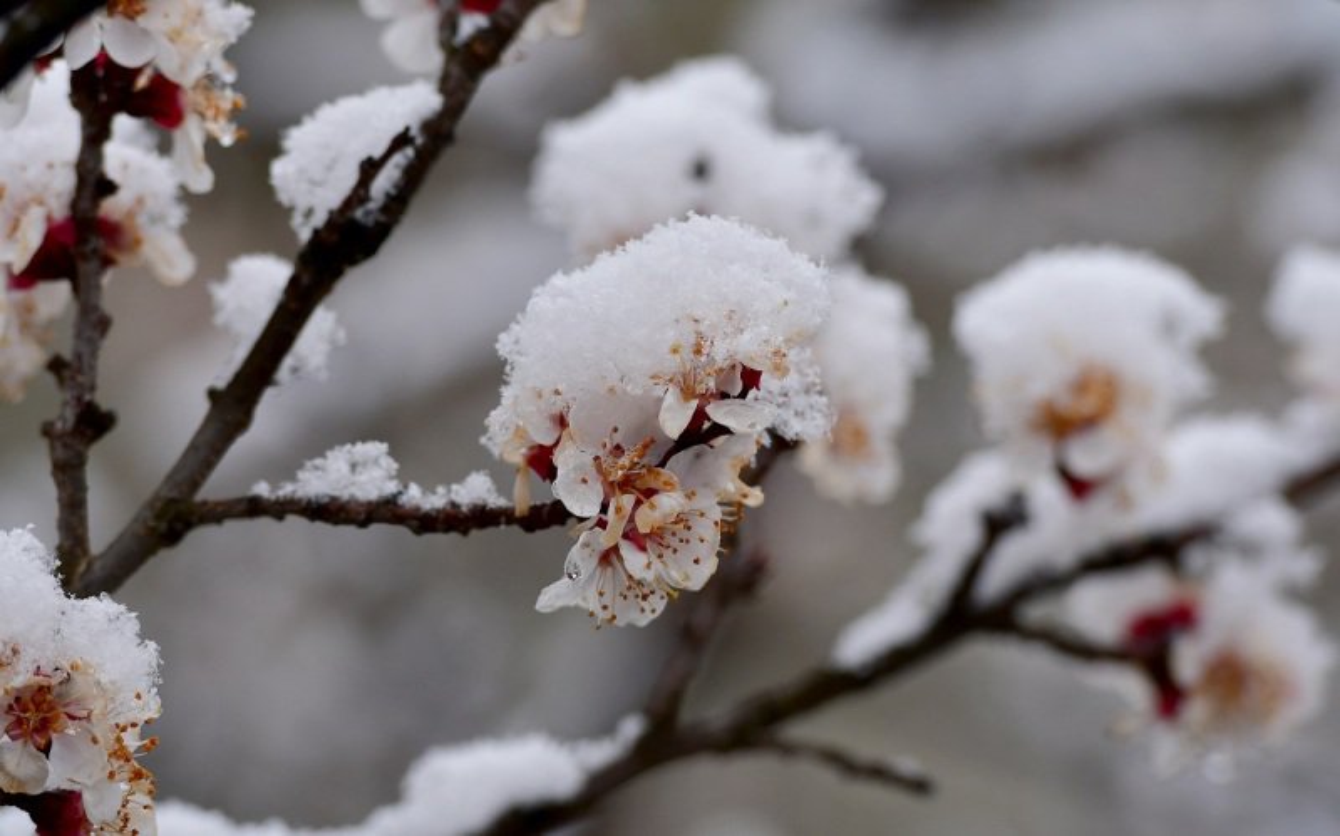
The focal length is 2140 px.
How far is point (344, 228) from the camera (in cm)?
29.0
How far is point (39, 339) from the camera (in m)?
0.34
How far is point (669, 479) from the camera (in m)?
0.27
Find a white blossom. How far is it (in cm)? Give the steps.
Location: (659, 402)
Edges: (565, 603), (739, 225)
Size in the image = √((739 − 565)² + (603 − 225)²) = 416 px
Real size ≈ 5.3 cm
Distance = focal length × real size / size in the image = 2140 × 5.3 / 416 = 27.3 cm
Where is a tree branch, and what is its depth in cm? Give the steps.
Location: (87, 337)
Edges: (67, 583), (92, 71)
Size in the image = √((92 − 67)² + (583 − 71)²) = 513 px
Real size ≈ 7.3 cm
Distance = focal length × real size / size in the image = 2140 × 7.3 / 513 = 30.5 cm
